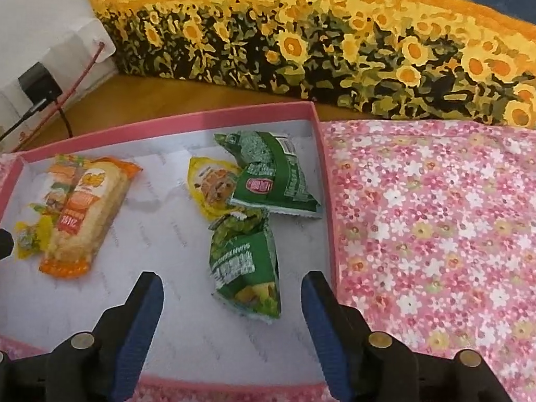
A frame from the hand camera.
Lengthwise, the green snack bag @ (243,251) comes in at around 53 mm.
The depth of the floral cloth @ (503,242) is 148 mm.
The estimated depth of the green snack bag @ (243,251) from the camera is 149 mm.
